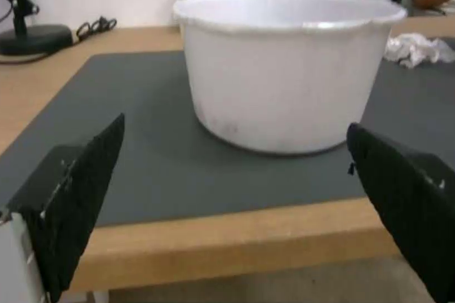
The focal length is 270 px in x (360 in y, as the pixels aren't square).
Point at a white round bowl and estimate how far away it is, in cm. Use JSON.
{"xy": [283, 62], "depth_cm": 21.0}
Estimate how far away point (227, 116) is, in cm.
25.0
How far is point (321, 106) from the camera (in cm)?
23.0
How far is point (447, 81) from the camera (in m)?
0.372
